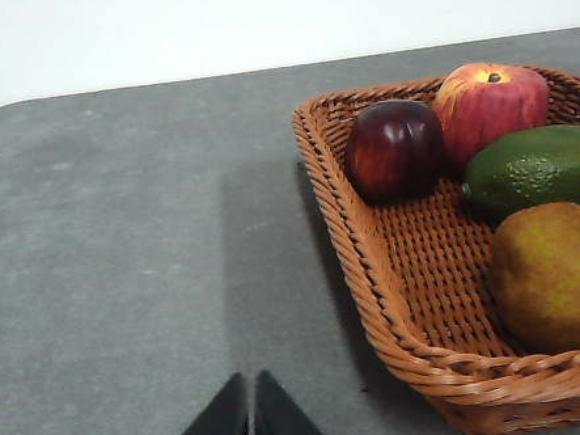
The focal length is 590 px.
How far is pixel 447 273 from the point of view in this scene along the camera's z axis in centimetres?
32.4

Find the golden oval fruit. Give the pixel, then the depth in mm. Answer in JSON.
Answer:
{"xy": [566, 275], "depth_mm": 247}

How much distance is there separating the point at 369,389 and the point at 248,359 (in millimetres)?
62

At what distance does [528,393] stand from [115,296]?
0.235 metres

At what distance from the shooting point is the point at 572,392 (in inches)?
7.62

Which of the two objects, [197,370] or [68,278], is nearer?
[197,370]

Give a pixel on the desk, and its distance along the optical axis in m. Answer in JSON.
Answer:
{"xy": [87, 312], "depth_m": 0.334}

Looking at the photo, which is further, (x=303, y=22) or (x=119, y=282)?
(x=303, y=22)

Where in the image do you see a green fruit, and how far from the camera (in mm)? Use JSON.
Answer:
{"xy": [540, 167], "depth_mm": 330}

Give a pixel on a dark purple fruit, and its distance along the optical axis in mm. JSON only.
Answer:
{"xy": [396, 148], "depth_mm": 362}

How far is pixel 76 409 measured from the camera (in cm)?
27.0

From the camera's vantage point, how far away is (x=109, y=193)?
46.4 cm

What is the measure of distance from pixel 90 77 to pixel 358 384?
0.548 m

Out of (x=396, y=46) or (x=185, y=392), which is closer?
(x=185, y=392)

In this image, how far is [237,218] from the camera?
415 mm

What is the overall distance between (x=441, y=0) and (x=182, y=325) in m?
0.548

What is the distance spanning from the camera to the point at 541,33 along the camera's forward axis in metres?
0.739

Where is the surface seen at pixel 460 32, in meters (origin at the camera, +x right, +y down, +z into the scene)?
(0.199, -0.218, 0.731)

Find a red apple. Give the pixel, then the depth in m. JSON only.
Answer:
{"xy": [491, 104], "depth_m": 0.368}

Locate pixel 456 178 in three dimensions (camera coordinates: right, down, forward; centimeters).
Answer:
(11.1, -2.6, 40.9)

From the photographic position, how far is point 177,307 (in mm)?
332

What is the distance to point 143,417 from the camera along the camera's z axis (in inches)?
10.37
